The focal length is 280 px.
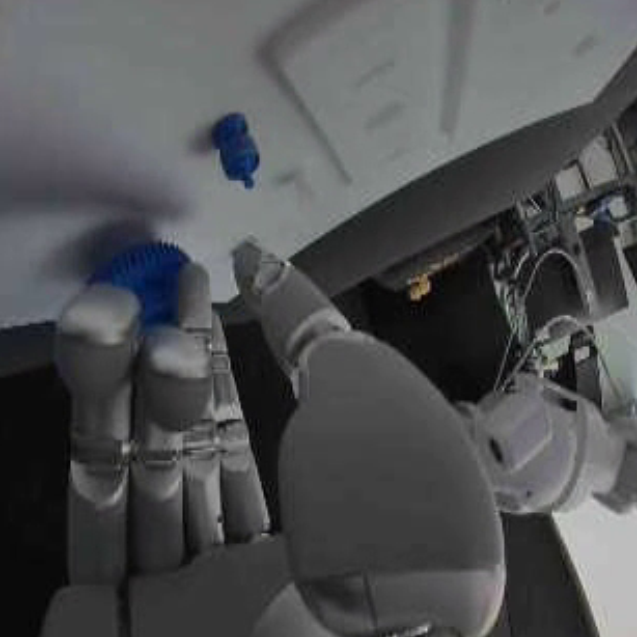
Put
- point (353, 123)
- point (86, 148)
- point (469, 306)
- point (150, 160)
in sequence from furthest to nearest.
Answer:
point (469, 306)
point (353, 123)
point (150, 160)
point (86, 148)

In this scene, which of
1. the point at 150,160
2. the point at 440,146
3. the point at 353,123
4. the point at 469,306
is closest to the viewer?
the point at 150,160

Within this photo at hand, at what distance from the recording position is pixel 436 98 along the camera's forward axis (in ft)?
0.38

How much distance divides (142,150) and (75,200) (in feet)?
0.09

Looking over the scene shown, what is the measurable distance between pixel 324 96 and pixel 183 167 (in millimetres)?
55

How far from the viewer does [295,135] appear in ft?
0.37

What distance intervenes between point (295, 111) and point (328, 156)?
0.04 m

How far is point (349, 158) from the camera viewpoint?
13.6 cm

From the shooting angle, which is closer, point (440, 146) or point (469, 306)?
point (440, 146)

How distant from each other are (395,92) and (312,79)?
41 millimetres

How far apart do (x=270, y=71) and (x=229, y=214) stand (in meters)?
0.08

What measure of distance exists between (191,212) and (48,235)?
0.07 meters

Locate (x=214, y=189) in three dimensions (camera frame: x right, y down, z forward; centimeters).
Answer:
(-4.5, -4.8, 11.8)

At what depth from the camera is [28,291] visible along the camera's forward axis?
0.278 feet

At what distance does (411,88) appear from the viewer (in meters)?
0.10

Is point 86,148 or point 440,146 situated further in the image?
point 440,146

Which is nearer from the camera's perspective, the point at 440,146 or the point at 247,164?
the point at 247,164

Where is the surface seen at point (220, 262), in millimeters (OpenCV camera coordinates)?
(-68, -34, 192)

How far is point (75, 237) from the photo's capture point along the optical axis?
0.09 m

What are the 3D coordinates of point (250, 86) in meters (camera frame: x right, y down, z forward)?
(-0.019, -0.061, 0.079)

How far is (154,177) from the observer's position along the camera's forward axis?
9.0 cm

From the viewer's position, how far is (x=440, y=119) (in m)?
0.13

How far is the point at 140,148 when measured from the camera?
2.93 inches
